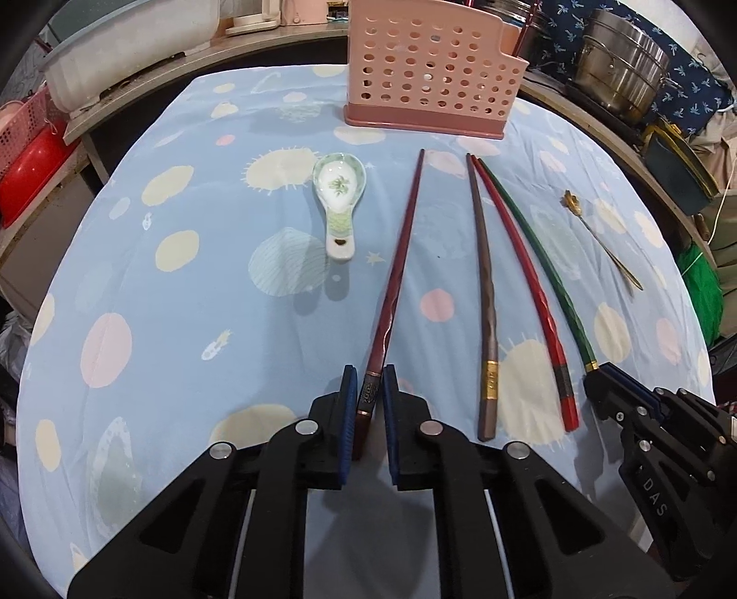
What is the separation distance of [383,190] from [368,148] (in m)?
0.061

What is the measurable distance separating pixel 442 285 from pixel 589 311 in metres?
0.118

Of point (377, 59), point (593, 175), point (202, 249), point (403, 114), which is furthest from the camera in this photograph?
point (593, 175)

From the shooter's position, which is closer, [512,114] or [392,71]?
[392,71]

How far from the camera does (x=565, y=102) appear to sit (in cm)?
45.4

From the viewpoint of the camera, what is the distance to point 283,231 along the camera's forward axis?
16.7 cm

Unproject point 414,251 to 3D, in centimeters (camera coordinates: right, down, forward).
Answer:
(2.7, -2.9, 16.7)

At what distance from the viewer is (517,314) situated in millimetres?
152

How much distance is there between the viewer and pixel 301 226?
0.557ft

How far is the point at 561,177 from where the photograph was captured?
0.243 metres

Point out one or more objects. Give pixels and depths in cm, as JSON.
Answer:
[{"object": "maroon chopstick", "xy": [400, 258], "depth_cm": 16.0}]

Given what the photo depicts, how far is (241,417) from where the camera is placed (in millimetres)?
110

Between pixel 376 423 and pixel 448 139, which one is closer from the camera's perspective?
pixel 376 423

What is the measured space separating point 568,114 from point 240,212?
26.40 inches

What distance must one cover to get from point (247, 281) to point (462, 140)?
24.5cm

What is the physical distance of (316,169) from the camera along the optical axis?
0.183 meters

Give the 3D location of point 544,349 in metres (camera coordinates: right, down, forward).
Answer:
(0.103, 0.030, 0.142)

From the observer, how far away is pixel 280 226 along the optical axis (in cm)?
16.9
